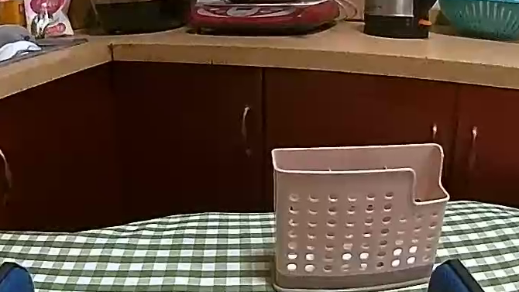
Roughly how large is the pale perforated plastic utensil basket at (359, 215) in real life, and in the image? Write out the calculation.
True span ≈ 15.4 cm
Edge pixels: (358, 146), (362, 289)
Span in the image = √((362 − 358)² + (289 − 146)²) = 143 px
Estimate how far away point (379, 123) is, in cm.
83.4
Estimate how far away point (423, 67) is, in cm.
76.2
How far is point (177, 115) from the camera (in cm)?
100.5
